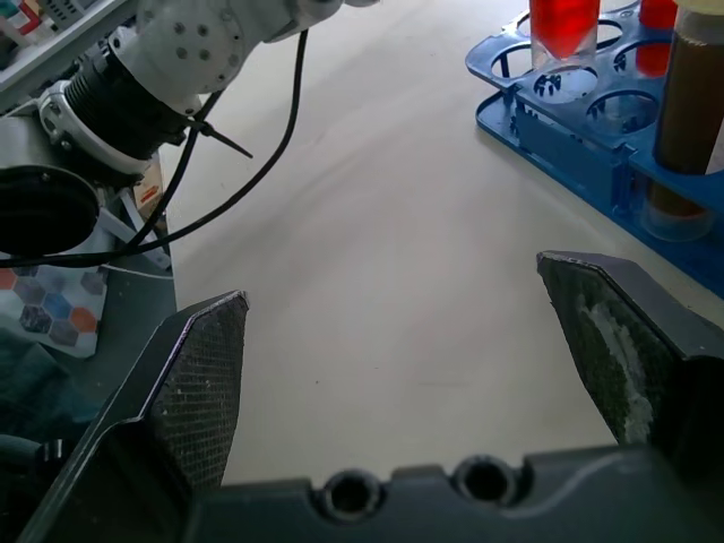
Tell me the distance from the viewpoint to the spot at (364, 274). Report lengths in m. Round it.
approx. 0.24 meters
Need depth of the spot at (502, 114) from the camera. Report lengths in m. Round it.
approx. 0.27 meters
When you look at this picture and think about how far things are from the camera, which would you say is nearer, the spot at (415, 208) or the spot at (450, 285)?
the spot at (450, 285)
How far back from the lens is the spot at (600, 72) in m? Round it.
approx. 0.21 meters
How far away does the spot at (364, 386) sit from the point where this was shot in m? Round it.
approx. 0.21 meters
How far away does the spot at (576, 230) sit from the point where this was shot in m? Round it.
approx. 0.22 meters
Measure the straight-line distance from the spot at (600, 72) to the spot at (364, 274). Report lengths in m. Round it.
approx. 0.15 meters
